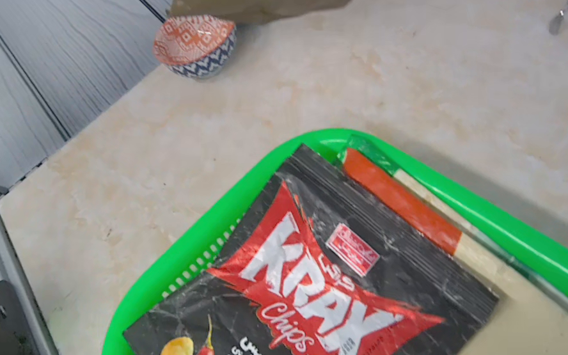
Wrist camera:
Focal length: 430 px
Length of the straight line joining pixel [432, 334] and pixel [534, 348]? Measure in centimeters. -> 5
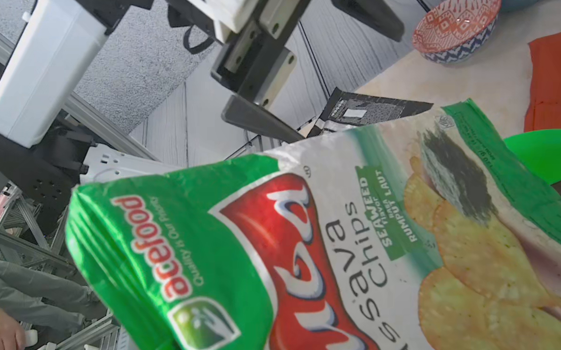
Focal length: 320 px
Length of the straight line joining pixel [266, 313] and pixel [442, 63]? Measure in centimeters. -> 55
